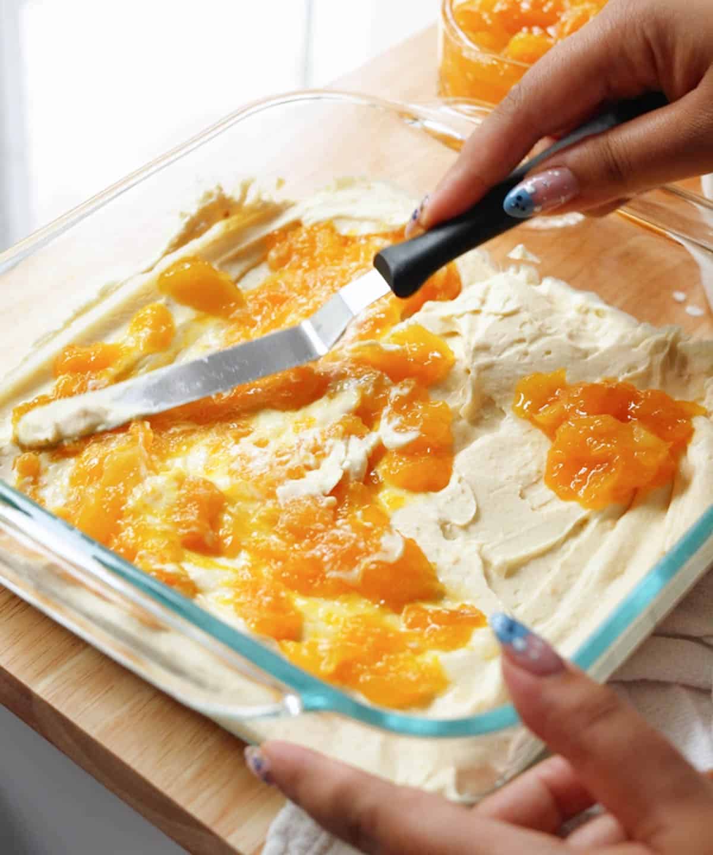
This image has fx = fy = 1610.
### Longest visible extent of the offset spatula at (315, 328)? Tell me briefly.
close to 21.6 cm

